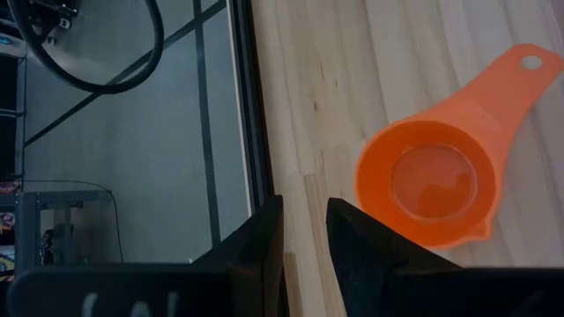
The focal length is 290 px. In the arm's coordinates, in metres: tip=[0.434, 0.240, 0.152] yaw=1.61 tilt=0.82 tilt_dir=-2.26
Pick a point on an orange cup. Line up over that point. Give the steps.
Orange cup: at (432, 165)
Going straight down, the gripper lands at: (417, 207)
Offset right in the picture ≈ 0.013 m
Offset up in the picture ≈ 0.033 m
Picture right, in the arm's axes = (cos(yaw), sin(yaw)) = (cos(1.61), sin(1.61)) = (-0.039, 0.999)
Picture up, in the arm's axes = (-sin(yaw), cos(yaw)) = (-0.999, -0.039)
Move = offset right × picture right + offset up × picture up = 0.013 × (-0.039, 0.999) + 0.033 × (-0.999, -0.039) = (-0.033, 0.012) m
New position = tip + move = (0.434, 0.240) + (-0.033, 0.012) = (0.401, 0.252) m
Distance to move = √((-0.033)² + 0.012²) = 0.035 m
Lined up already (within 0.02 m)? 0.035 ≥ 0.02, so no
